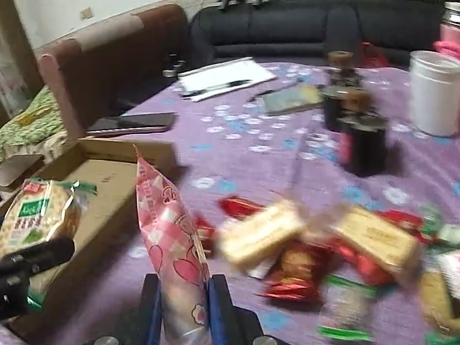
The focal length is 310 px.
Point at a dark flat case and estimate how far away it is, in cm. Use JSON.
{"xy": [132, 124], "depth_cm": 57.0}
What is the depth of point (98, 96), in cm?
149.6
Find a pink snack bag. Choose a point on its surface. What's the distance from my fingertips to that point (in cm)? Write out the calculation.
Where the fingertips would meet: pixel (188, 287), depth ≈ 12.9 cm
Pink snack bag: pixel (173, 261), depth ≈ 11.8 cm
Forward = object depth - fingertip depth = 11.8 - 12.9 = -1.1 cm
Right of the fingertips ≈ -0.6 cm
Down from the fingertips ≈ -1.3 cm
Total distance = √(forward² + right² + down²) = √((-1.1)² + (-0.6)² + (-1.3)²) = 1.8 cm
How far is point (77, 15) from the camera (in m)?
2.351
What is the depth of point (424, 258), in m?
0.197
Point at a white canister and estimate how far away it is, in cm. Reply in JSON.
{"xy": [434, 93], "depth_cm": 30.3}
